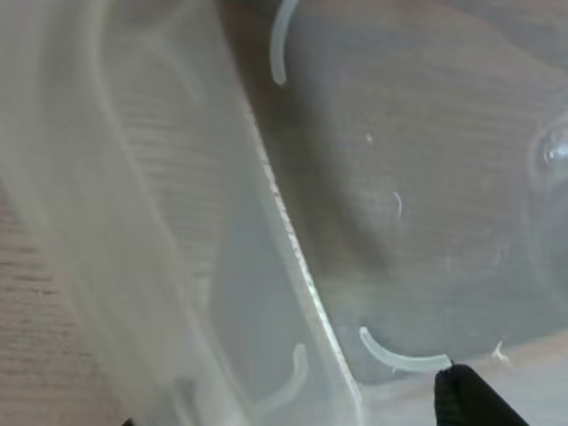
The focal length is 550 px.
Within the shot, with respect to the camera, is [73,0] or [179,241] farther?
[179,241]

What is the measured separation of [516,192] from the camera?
0.556 feet

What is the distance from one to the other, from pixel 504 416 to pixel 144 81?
11.7 cm

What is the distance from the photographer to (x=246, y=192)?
0.162 meters

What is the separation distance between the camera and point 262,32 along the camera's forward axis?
0.463 feet

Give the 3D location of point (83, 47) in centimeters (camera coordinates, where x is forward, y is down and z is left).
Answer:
(14.2, -4.2, 5.0)

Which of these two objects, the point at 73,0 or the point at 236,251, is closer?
the point at 73,0

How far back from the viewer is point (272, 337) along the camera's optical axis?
0.621 feet

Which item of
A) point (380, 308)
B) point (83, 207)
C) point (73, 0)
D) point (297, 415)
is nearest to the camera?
point (73, 0)

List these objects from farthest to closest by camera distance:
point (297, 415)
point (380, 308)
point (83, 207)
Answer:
point (297, 415), point (380, 308), point (83, 207)

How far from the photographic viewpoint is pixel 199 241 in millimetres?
169

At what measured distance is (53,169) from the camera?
15.6cm

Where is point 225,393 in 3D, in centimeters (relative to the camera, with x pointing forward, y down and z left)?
(19.9, 6.4, 2.0)

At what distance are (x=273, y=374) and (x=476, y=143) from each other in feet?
0.349

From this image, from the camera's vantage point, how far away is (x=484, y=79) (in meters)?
0.151

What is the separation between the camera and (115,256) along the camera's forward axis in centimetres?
17.0

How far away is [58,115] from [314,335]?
10.6 cm

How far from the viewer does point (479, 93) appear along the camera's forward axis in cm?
15.3

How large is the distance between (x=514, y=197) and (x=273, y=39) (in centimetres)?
9.2

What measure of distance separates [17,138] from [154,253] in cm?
4.8

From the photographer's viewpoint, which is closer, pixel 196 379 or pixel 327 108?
pixel 327 108

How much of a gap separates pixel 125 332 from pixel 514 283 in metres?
0.133

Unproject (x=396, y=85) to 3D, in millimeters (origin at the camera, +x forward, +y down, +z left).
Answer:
(150, -36, -32)
